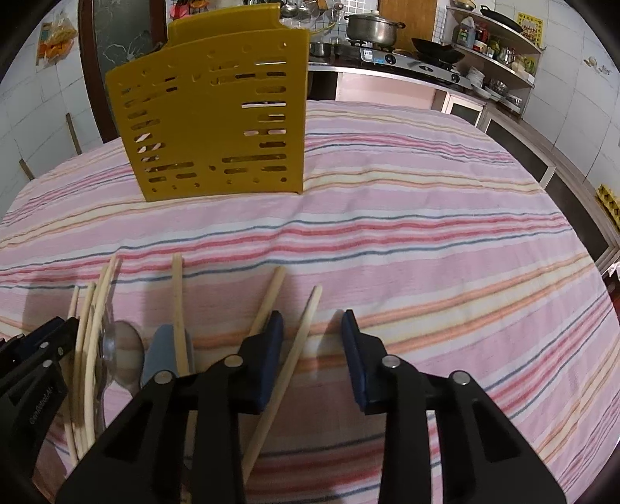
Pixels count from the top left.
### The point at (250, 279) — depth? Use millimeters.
Its depth is about 138 millimeters.

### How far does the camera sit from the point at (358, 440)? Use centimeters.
About 8.7 centimeters from the camera.

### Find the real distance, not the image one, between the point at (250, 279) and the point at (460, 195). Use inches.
8.3 inches or so.

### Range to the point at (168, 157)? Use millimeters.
Estimated at 155 millimeters.

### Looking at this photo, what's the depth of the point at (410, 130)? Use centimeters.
About 28.4 centimeters.

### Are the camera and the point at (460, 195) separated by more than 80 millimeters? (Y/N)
Y

